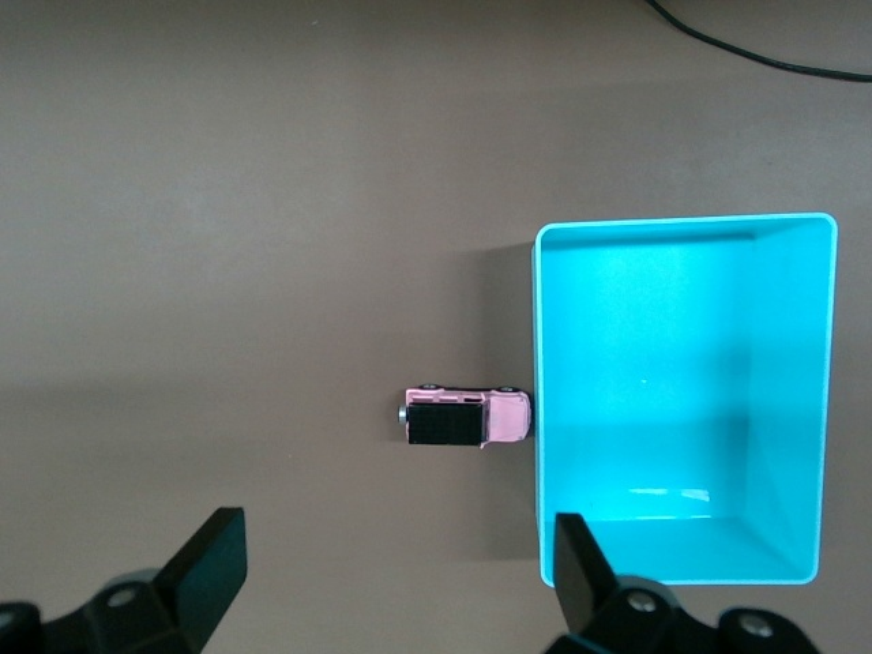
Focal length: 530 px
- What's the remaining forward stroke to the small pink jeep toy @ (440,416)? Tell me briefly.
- Roughly 33.6 cm.
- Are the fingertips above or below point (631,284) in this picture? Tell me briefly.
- In the picture, the fingertips are below point (631,284).
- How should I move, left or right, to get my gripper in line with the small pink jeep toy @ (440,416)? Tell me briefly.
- Confirmed: right.
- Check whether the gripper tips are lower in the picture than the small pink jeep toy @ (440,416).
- Yes.
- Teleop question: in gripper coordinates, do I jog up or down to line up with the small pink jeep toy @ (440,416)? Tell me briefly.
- It's down.
